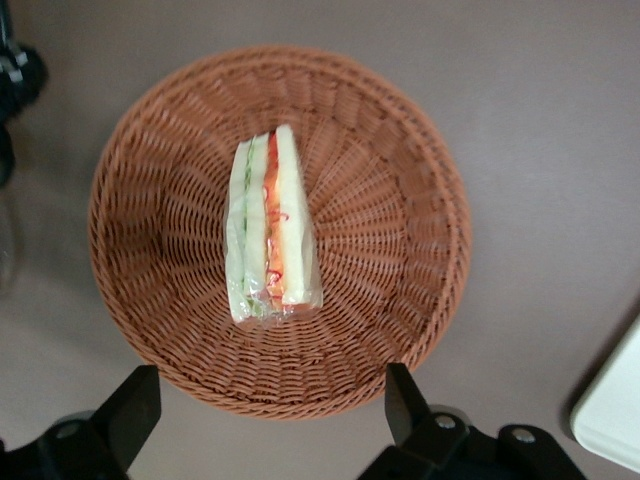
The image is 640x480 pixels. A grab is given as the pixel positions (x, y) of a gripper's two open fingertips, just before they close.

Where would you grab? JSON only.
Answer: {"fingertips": [[213, 281], [331, 269]]}

